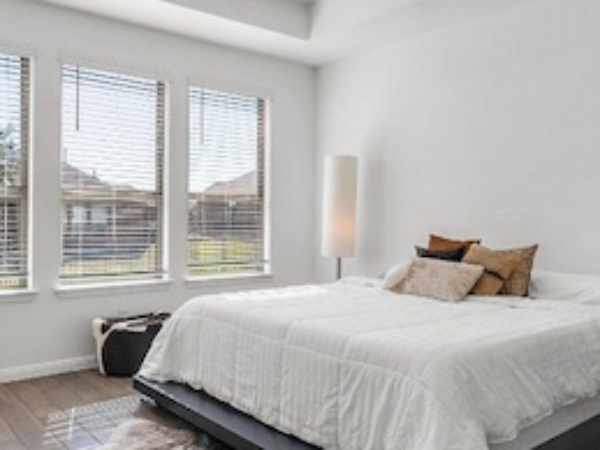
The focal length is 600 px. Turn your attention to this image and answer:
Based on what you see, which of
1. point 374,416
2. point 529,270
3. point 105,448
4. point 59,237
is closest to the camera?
point 374,416

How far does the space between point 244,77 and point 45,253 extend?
2.30 m

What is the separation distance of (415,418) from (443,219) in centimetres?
284

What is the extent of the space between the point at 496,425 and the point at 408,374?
1.36 ft

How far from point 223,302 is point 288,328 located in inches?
25.4

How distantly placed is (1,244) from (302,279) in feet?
8.98

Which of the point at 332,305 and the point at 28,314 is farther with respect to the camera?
the point at 28,314

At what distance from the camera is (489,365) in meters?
2.39

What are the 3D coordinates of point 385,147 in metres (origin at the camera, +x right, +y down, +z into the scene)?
(0.76, -0.69, 5.31)

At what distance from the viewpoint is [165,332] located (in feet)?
11.7

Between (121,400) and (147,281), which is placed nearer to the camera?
(121,400)

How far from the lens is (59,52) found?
441 centimetres

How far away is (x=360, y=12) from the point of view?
465cm

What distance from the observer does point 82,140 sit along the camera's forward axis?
459 cm

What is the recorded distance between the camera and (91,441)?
3169 millimetres

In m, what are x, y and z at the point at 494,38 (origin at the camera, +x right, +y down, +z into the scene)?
(1.46, -1.40, 4.47)

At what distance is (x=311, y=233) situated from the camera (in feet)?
19.8

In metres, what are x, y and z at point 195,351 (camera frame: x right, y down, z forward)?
(-0.57, 0.70, 3.37)

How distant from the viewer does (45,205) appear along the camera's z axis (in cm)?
440

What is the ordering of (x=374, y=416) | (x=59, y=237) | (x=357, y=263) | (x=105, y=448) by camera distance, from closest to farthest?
(x=374, y=416), (x=105, y=448), (x=59, y=237), (x=357, y=263)

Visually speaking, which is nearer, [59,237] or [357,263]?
[59,237]

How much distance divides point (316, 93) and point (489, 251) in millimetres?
2768

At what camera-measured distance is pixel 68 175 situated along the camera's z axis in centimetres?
453
